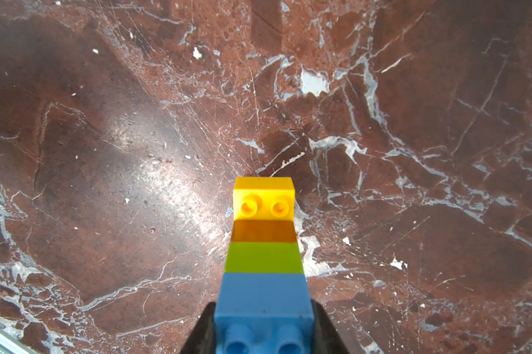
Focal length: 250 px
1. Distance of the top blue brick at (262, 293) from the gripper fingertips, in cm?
It measures 1.3 centimeters.
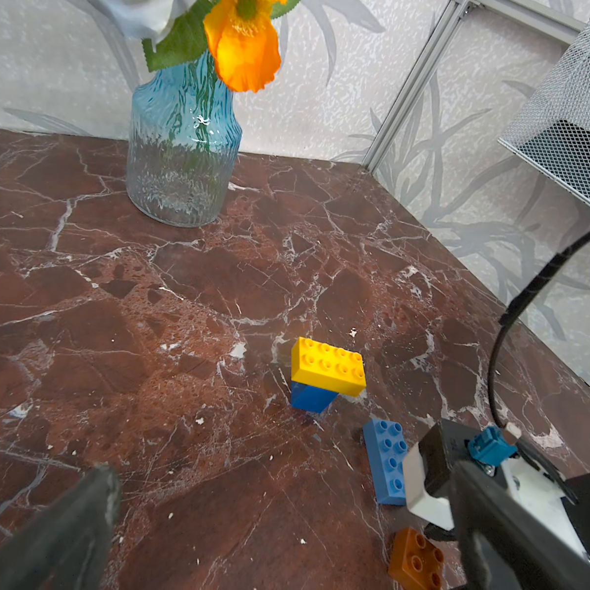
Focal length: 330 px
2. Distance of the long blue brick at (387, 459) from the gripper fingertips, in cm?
It measures 23.3 centimeters.
